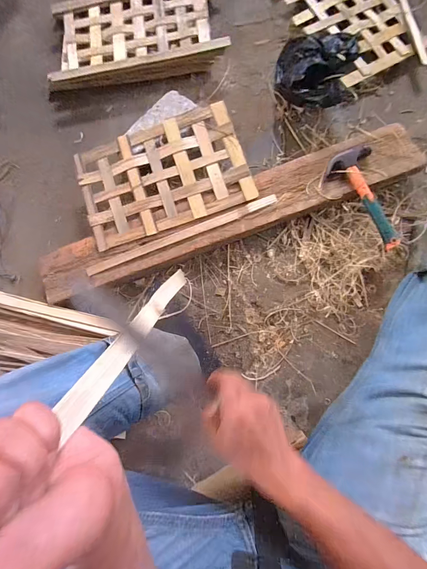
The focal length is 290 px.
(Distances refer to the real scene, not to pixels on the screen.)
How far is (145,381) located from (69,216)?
18.19 inches

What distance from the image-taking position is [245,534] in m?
0.324

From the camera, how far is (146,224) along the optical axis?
61.5 cm

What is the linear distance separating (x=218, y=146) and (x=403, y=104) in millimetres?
440

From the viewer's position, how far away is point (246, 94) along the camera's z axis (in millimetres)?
691

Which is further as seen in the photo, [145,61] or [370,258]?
[145,61]

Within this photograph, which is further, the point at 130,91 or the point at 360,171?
the point at 130,91

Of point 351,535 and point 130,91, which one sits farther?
point 130,91

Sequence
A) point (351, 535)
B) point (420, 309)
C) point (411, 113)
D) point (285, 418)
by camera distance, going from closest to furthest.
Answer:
point (351, 535), point (420, 309), point (285, 418), point (411, 113)

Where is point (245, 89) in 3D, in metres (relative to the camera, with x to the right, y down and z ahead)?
(0.076, -0.467, 0.694)

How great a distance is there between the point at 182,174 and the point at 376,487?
0.602 meters

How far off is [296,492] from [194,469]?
1.072ft

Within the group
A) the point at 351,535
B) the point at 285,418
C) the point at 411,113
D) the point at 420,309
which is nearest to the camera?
the point at 351,535

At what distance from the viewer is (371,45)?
667 mm

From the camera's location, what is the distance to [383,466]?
13.91 inches

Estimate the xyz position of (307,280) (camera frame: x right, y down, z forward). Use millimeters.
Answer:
(198, -8, 612)

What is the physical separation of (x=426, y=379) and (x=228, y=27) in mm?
861

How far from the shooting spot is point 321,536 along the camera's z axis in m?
0.279

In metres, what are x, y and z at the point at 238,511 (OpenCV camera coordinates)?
(0.029, 0.265, 0.340)

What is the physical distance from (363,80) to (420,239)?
38.7cm

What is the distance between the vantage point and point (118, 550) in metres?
0.178

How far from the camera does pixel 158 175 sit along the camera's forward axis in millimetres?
621

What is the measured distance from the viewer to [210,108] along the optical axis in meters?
0.624
